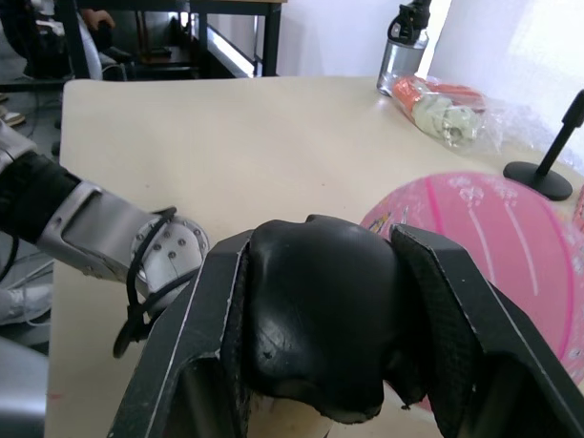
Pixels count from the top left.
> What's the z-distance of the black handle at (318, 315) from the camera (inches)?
2.6
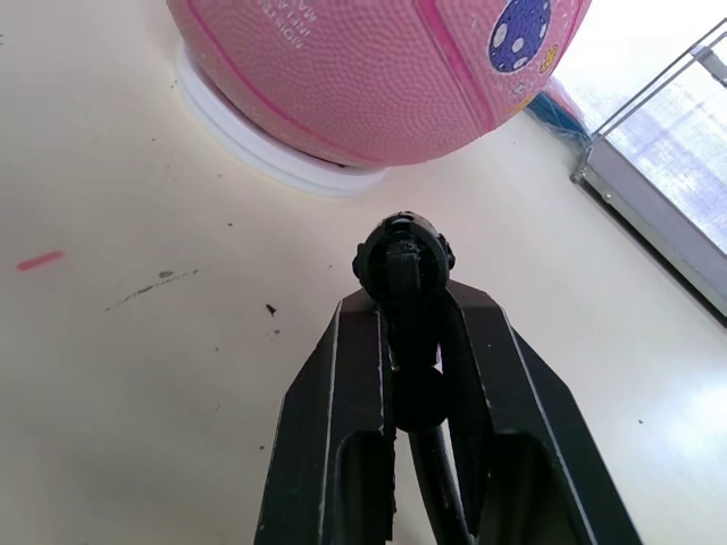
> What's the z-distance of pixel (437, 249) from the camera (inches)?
3.3
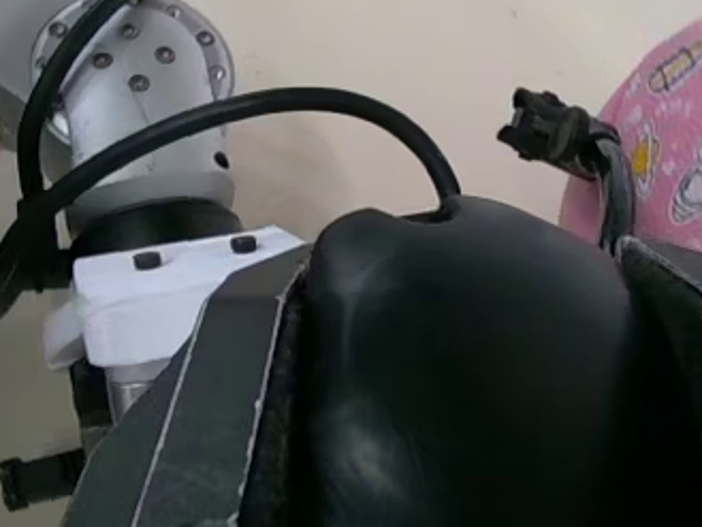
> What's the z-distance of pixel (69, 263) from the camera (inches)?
8.6
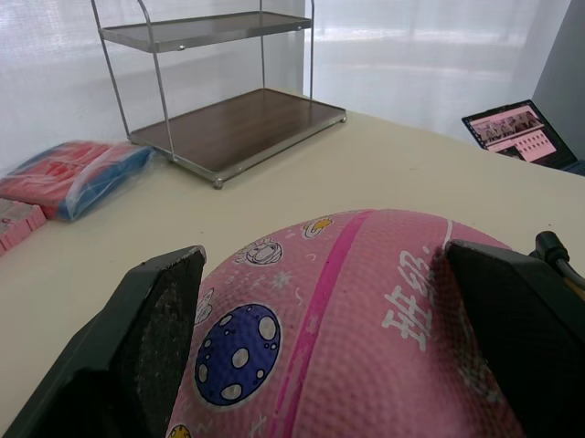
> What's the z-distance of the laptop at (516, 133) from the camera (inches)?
34.7
